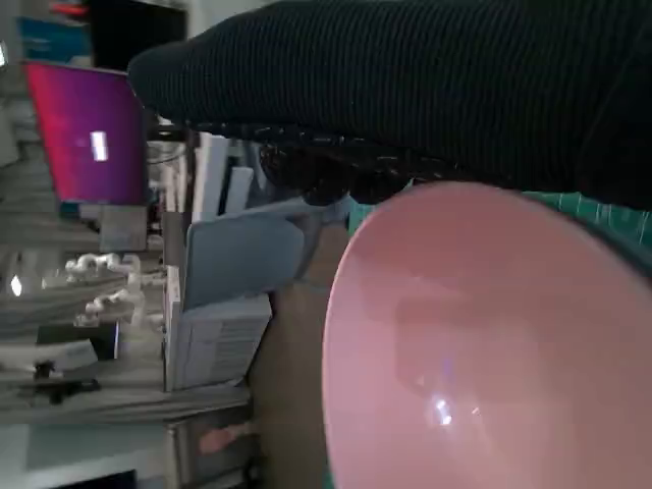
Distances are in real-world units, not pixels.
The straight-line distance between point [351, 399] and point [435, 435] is 3.1 centimetres.
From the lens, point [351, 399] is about 14.4 centimetres away.
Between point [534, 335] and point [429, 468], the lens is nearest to point [534, 335].
